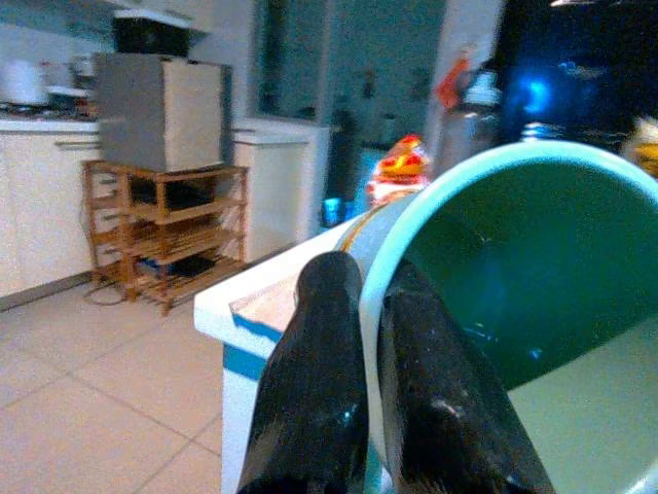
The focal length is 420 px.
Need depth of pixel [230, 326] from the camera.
Pixel [230, 326] sits about 13.2 inches away.
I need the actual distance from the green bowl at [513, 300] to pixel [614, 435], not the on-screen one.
~1.9 inches
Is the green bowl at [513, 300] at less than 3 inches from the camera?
Nope.
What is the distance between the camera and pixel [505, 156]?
The depth is 3.1 inches.
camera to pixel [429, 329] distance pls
Depth: 2.6 inches.
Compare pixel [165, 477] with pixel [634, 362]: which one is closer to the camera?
Pixel [634, 362] is in front.
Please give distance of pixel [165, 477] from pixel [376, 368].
It's about 43.9 inches.
